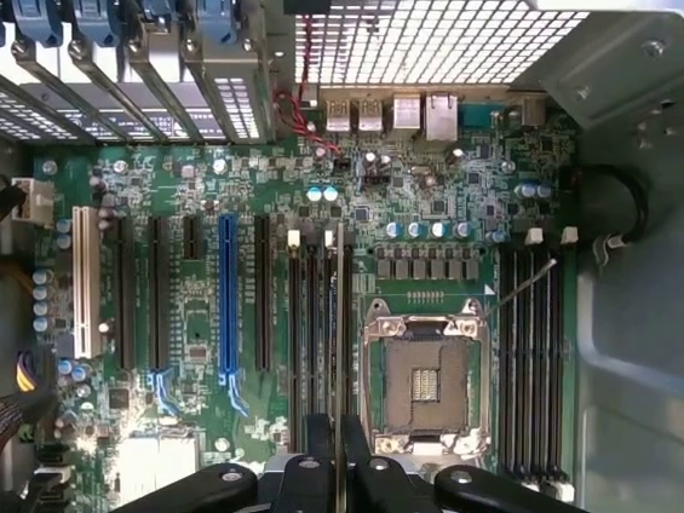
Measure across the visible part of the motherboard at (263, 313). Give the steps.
Actual size ≈ 32.3 cm
Edges: (36, 332), (574, 289)
Size in pixels = √((574 - 36)² + (332 - 289)²) = 540 px
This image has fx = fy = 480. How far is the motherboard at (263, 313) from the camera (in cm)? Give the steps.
Depth = focal length × actual size / size in pixels = 480 × 32.3 / 540 = 28.7 cm
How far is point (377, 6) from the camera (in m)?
0.17
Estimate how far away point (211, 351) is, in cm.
28.4
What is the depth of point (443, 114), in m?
0.25
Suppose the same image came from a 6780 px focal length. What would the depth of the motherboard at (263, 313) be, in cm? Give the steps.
Depth = focal length × actual size / size in pixels = 6780 × 32.3 / 540 = 405.5 cm
